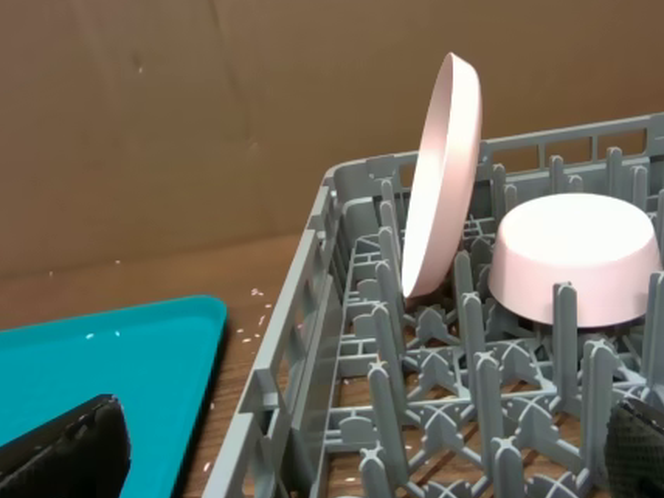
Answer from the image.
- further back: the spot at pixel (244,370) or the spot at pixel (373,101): the spot at pixel (373,101)
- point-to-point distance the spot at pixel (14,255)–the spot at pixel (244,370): 0.460 m
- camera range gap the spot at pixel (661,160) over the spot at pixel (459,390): 0.130 m
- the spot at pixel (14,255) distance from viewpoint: 0.697 m
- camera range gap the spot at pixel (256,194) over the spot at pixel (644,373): 0.335 m
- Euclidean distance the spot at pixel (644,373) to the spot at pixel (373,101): 0.393 m
